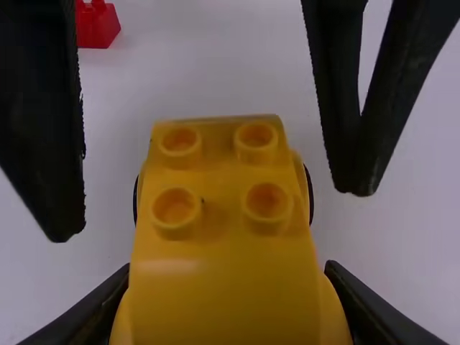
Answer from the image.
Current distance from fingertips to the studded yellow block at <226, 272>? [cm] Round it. 4 cm.
